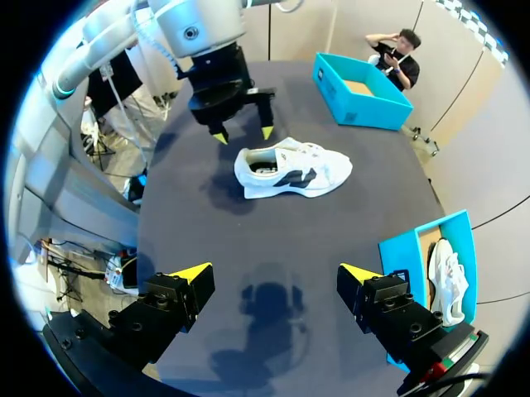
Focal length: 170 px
Side to side, the width of the white shoe is about 0.128 m.
The box has a depth from the camera of 0.255 m.
The estimated distance from the white shoe at pixel column 290, row 169 to the box at pixel column 414, row 247 is 0.303 m.
